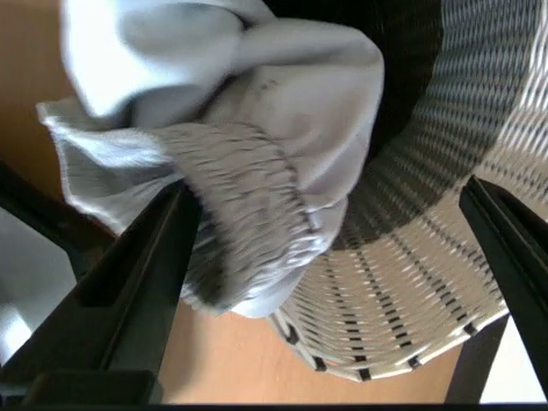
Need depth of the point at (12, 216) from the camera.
37.7 cm

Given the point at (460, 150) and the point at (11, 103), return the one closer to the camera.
The point at (460, 150)

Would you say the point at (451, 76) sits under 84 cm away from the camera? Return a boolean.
True

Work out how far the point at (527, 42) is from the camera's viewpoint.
32.2 cm

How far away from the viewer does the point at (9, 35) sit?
47.8 cm

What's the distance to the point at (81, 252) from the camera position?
40.1 cm

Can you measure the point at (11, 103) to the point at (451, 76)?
53.8 cm

